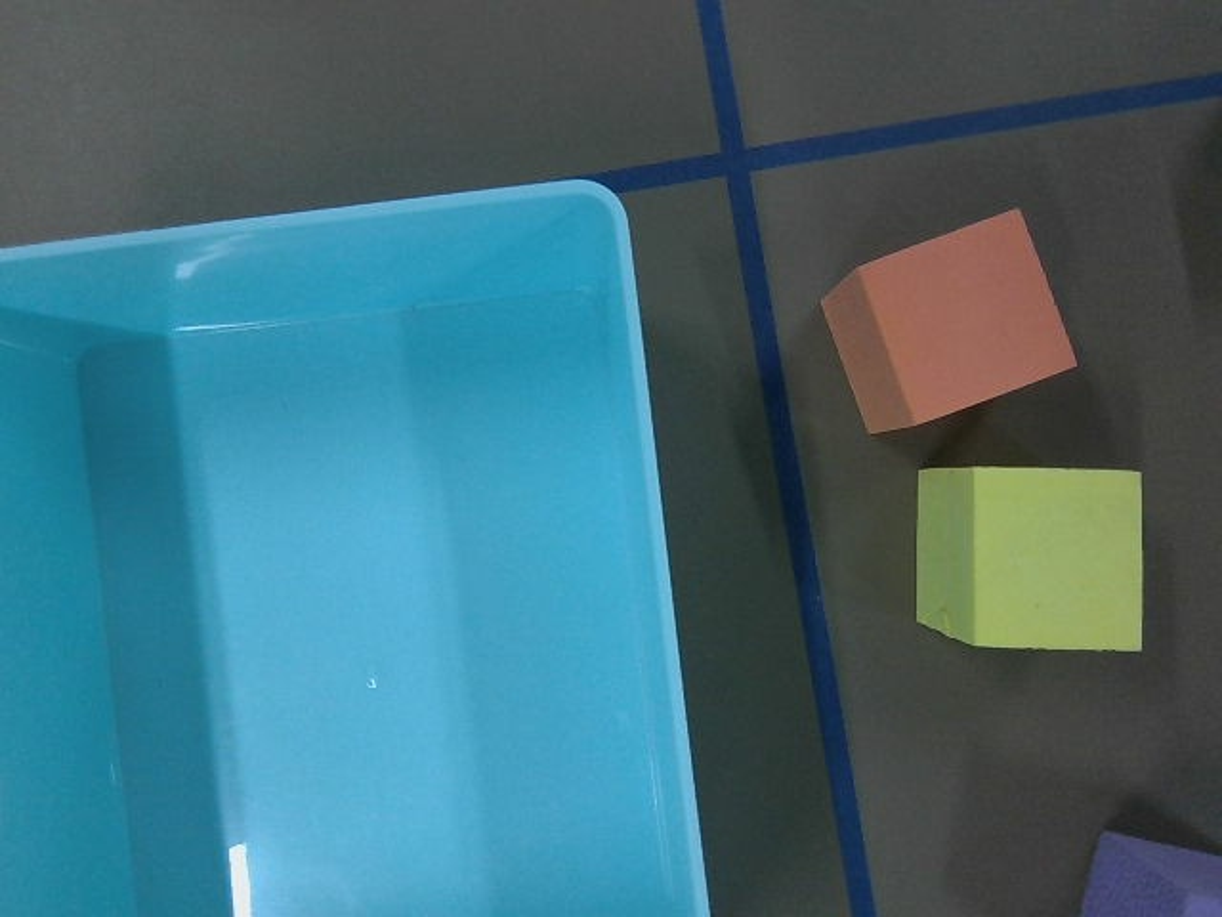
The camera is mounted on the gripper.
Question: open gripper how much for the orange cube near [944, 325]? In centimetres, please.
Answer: 8.0

